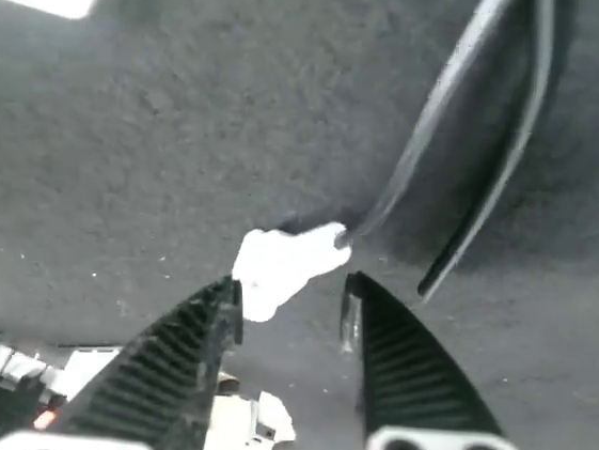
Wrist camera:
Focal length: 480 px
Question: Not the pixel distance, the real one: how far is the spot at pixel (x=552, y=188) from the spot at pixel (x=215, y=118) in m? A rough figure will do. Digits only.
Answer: 0.07

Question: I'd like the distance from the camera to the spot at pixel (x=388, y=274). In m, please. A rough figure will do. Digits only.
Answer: 0.14

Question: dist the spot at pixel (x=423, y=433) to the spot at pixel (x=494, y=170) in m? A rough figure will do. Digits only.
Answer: 0.06

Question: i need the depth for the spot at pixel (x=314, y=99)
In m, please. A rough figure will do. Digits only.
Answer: 0.10

